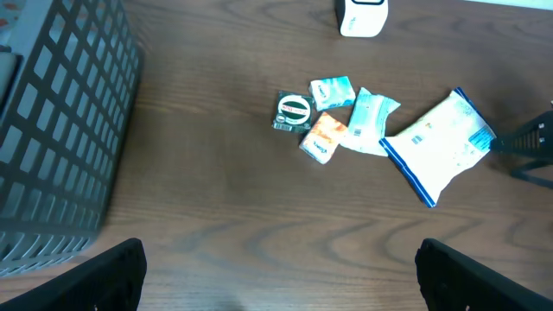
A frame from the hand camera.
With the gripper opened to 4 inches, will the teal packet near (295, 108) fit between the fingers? Yes
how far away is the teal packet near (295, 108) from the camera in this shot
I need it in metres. 0.481 metres
